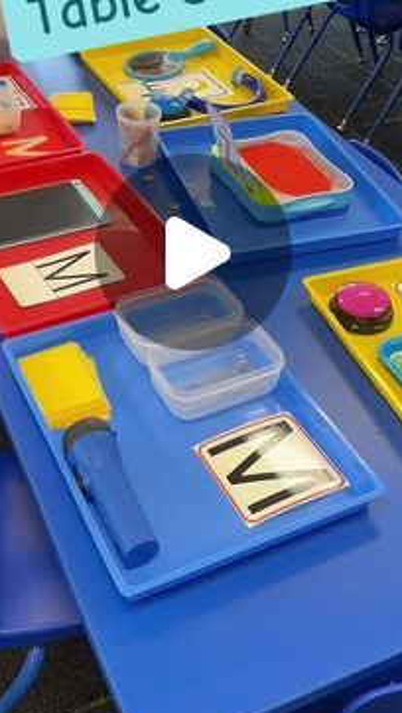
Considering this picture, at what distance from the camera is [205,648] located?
3.16ft

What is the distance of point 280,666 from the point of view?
95cm

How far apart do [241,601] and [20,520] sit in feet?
1.87

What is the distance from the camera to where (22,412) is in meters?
1.21

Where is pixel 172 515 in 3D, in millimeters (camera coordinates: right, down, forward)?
(-33, 181, 1079)

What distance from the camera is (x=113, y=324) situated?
4.35ft

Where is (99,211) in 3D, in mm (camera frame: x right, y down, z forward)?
(-176, -251, 1564)

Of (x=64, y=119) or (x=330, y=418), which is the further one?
(x=64, y=119)

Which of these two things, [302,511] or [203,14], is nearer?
[203,14]

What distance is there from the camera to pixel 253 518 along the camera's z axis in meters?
1.07

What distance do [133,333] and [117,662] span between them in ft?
1.52

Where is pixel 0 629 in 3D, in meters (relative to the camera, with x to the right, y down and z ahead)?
(-0.27, 0.37, 1.29)

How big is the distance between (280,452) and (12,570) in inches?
19.4

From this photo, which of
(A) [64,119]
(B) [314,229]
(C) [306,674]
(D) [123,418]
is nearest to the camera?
(C) [306,674]

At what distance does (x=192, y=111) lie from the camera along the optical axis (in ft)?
5.95

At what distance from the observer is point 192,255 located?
129cm

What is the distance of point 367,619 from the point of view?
996mm

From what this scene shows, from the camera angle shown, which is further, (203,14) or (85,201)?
(85,201)

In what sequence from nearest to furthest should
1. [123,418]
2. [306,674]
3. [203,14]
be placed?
[203,14]
[306,674]
[123,418]

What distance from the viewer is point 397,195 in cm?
165

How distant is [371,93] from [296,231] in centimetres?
233

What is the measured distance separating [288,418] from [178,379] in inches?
6.1

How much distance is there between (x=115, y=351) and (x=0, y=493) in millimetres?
379
